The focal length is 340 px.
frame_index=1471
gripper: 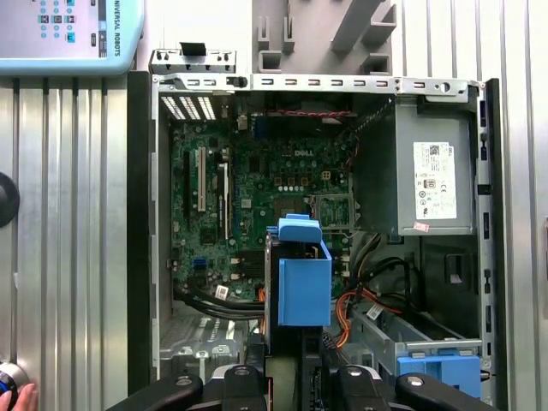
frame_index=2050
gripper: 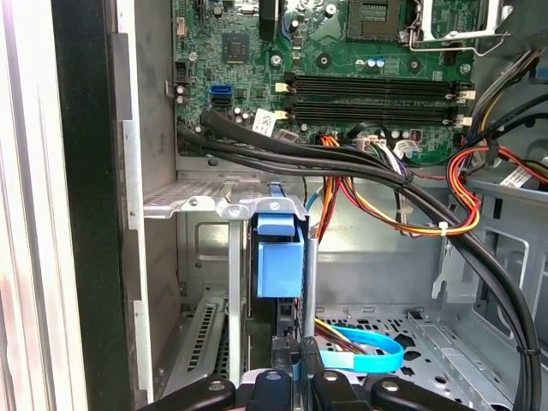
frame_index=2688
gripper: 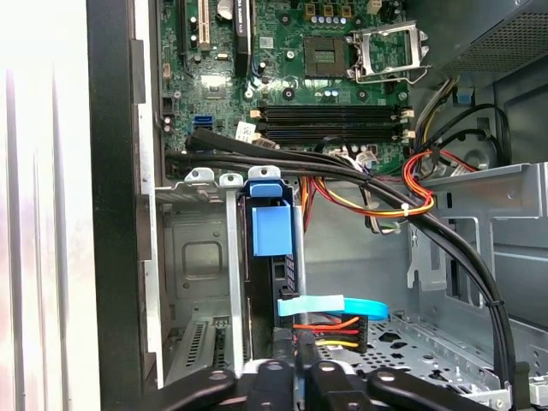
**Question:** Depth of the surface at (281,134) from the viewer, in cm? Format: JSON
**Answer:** {"result_cm": 31.9}

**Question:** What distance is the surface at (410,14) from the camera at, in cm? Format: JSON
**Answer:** {"result_cm": 34.2}

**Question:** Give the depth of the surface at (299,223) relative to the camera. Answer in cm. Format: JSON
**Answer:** {"result_cm": 19.5}

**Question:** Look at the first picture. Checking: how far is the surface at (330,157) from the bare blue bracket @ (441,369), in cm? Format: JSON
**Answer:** {"result_cm": 28.6}

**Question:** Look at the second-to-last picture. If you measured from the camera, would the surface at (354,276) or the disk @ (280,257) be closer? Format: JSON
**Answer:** {"result": "disk @ (280,257)"}

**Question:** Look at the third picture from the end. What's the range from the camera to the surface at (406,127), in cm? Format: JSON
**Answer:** {"result_cm": 34.0}

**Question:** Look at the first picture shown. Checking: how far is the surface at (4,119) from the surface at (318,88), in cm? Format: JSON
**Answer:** {"result_cm": 44.0}

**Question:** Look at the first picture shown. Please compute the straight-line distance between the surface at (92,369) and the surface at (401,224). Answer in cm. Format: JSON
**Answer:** {"result_cm": 44.8}

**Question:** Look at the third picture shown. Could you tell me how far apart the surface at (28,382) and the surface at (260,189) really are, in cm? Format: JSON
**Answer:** {"result_cm": 30.4}

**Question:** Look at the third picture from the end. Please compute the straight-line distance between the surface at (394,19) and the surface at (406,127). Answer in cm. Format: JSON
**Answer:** {"result_cm": 22.2}

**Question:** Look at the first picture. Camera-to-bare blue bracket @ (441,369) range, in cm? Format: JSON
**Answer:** {"result_cm": 32.2}

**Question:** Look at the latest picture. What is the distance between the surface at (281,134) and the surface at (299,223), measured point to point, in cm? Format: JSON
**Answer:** {"result_cm": 14.8}

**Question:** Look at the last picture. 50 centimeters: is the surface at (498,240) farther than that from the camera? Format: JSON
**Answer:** {"result": false}

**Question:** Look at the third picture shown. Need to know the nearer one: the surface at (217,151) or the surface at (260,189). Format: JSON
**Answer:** {"result": "surface at (260,189)"}

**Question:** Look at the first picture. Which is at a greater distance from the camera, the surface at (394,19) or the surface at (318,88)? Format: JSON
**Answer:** {"result": "surface at (394,19)"}

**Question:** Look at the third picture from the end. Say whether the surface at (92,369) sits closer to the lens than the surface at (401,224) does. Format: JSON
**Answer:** {"result": false}

